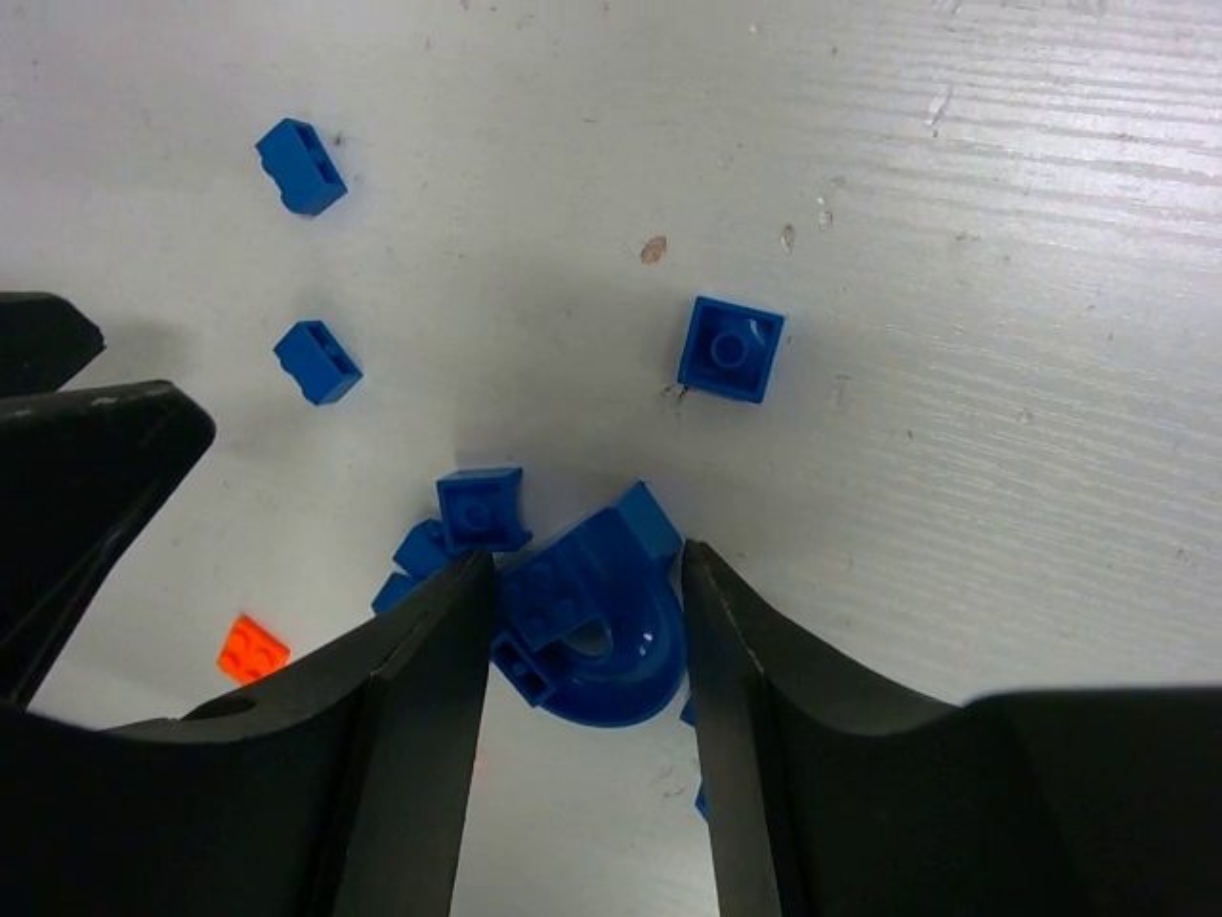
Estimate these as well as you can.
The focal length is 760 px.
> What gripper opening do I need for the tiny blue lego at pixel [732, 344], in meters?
The tiny blue lego at pixel [732, 344]: about 0.016 m.
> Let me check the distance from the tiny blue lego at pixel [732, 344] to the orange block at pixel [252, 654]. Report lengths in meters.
Roughly 0.144 m in a straight line.
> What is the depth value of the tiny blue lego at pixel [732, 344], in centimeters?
About 13.3 cm from the camera.
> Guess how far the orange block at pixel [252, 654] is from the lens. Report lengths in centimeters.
19.0 cm from the camera.
